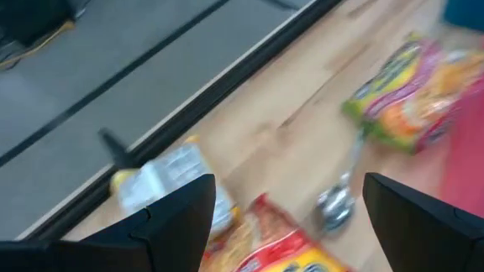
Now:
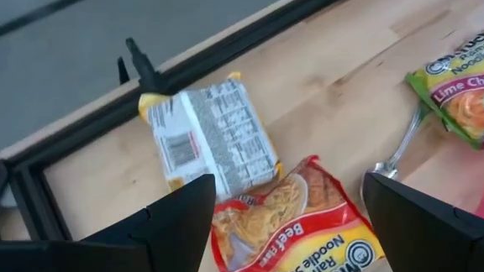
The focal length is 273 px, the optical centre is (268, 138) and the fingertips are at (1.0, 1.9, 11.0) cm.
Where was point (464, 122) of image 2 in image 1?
[395, 133]
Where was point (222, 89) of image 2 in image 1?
[179, 153]
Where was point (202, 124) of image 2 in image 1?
[164, 187]
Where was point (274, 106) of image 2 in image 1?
[230, 158]
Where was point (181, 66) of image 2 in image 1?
[145, 143]
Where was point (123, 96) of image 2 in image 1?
[101, 178]
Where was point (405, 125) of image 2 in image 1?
[349, 149]
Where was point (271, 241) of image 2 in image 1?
out of view
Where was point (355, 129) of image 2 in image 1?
[305, 162]
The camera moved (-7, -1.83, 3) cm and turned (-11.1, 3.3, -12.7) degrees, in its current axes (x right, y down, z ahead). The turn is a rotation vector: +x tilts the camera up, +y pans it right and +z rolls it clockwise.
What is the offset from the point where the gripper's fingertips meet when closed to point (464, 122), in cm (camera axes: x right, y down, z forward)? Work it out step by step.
In image 1: (395, 133)
Lens distortion: small
Without the rotation = (395, 133) rotated by (11.1, -3.3, 12.7) degrees = (382, 107)
Disparity in x = 382 - 464 = -82 px
Pixels from centre = 382 - 268 = 114 px
Depth = (focal length · move right - pixels from centre · move ahead) / disparity = (273 · (-7) - 114 · 3) / (-82) = (-1911 - 342) / (-82) = -2253 / (-82) = 27.5 cm
Right of the camera = (x - centre x) · depth / focal length = (464 - 268) · 27.5 / 273 = 19.7 cm
Down from the camera = (y - centre y) · depth / focal length = (122 - 138) · 27.5 / 273 = -1.6 cm
Offset = (right, down, depth) - fingertips = (19.7, -1.6, 27.5) - (1.0, 1.9, 11.0) = (18.7, -3.5, 16.5) cm
If I closed now, would that point be between the fingertips? no
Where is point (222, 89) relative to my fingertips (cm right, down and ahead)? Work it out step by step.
In image 1: (179, 153)
Lens distortion: small
Without the rotation = (179, 153) rotated by (11.1, -3.3, 12.7) degrees = (165, 77)
Disparity in x = 165 - 222 = -57 px
Pixels from centre = 165 - 268 = -103 px
Depth = (focal length · move right - pixels from centre · move ahead) / disparity = (273 · (-7) - (-103) · 3) / (-57) = (-1911 - (-309)) / (-57) = -1602 / (-57) = 28.1 cm
Right of the camera = (x - centre x) · depth / focal length = (222 - 268) · 28.1 / 273 = -4.7 cm
Down from the camera = (y - centre y) · depth / focal length = (89 - 138) · 28.1 / 273 = -5.0 cm
Offset = (right, down, depth) - fingertips = (-4.7, -5.0, 28.1) - (1.0, 1.9, 11.0) = (-5.7, -6.9, 17.1) cm
If I closed now, would that point be between the fingertips? no
